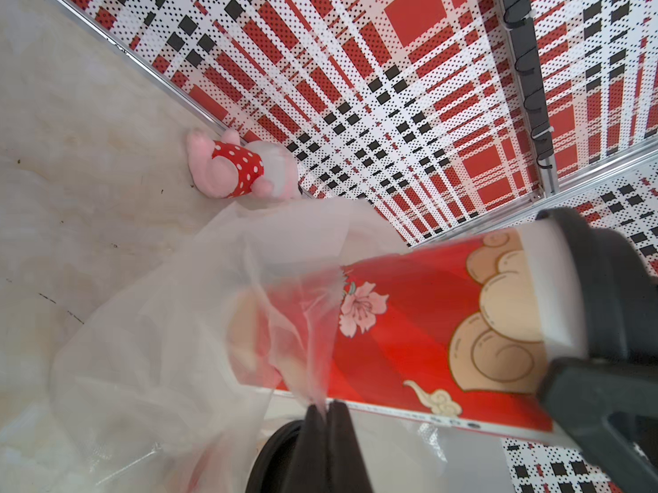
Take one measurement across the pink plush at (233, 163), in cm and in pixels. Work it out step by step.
Actual size ≈ 16.3 cm
Edge pixels: (188, 162), (297, 166)
Apparent size = sqrt((297 - 188)^2 + (166 - 162)^2) = 109 px
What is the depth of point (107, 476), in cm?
23.7
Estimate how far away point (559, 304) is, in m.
0.095
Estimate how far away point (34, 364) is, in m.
0.227
